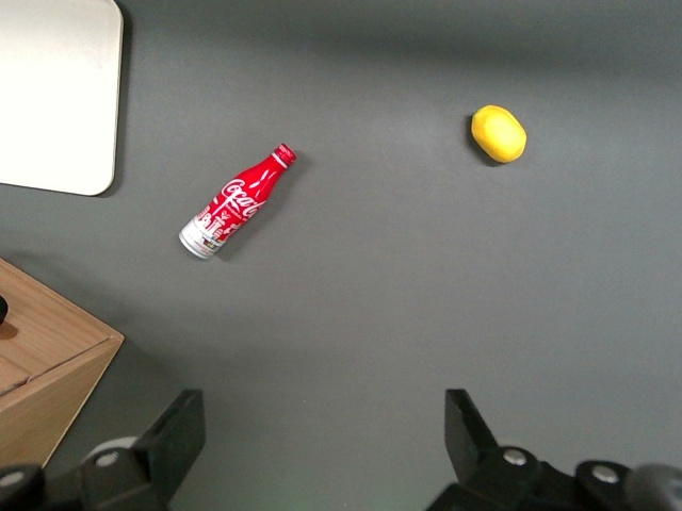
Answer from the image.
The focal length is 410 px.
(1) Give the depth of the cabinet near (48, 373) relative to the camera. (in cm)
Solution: 47.5cm from the camera.
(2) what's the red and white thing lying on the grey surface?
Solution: It's a Coca-Cola bottle.
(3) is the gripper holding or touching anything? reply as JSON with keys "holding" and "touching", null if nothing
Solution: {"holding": null, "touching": null}
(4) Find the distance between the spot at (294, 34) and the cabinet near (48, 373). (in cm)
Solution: Just about 52.5cm.
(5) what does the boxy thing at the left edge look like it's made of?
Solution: It looks like it's made of light brown wood or a wood-look board.
